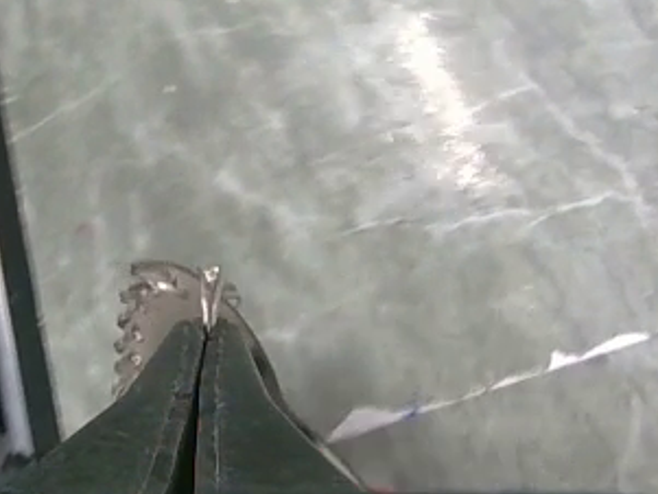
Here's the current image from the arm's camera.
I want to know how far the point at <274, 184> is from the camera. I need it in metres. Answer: 0.257 m
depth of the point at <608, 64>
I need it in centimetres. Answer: 21.1 cm
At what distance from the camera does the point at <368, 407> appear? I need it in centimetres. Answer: 23.4 cm
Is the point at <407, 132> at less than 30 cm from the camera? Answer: Yes
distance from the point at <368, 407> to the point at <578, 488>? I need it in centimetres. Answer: 5.6 cm
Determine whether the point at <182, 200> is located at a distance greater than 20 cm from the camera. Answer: Yes
